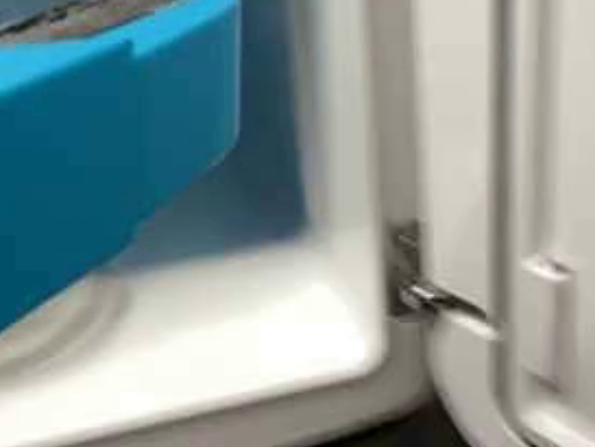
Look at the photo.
(1) How far is the surface at (181, 393) from the surface at (103, 397) in cm? Just the number.
Solution: 2.6
(2) Distance of the surface at (295, 432) from camera < 10 cm? Yes or no?
Solution: No.
(3) depth from camera for the surface at (308, 114)
Measure in cm. Just the number.
Solution: 34.4
(4) From where the camera is, is the surface at (90, 430) the more distant one compared to the surface at (480, 140)? Yes or no?
Solution: Yes.
(5) Depth reading at the surface at (181, 393) in cm? Just the number.
Solution: 31.3
(6) Report the depth value at the surface at (103, 397). Measure in cm. Just the number.
Solution: 31.5
(7) How much distance separates the camera from the surface at (297, 129) in cm? Just the number.
Solution: 35.9
(8) Based on this photo, what's the distance between the surface at (480, 140) and the surface at (90, 430) in cm? Just the number.
Solution: 15.1
